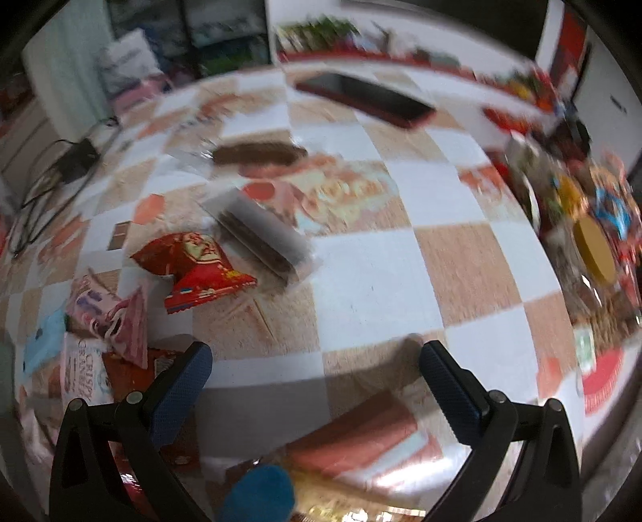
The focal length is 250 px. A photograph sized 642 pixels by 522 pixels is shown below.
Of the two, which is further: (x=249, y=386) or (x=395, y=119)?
(x=395, y=119)

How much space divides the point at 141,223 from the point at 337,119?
0.221m

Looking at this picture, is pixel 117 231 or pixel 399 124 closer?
pixel 117 231

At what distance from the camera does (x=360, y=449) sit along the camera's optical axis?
0.104 metres

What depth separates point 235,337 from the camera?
132mm

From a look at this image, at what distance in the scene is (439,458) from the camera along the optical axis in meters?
0.097

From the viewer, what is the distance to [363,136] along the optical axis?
8.43 inches

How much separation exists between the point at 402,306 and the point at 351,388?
5.7cm

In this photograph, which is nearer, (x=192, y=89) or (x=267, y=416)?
(x=267, y=416)

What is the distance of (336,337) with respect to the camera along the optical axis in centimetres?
13.3

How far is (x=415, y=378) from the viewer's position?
120 millimetres

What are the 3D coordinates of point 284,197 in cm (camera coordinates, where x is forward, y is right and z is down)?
(17.7, -2.3, -5.7)

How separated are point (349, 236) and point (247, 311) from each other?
8.2 cm

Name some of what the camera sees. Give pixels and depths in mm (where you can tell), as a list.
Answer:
- red phone (365, 98): 240 mm
- red snack packet (192, 269)

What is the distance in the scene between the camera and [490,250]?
0.158 m

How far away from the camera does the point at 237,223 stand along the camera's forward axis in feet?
0.535

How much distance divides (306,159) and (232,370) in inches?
6.77

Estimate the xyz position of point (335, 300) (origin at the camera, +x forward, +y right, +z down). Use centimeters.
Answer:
(14.4, 1.1, 1.5)
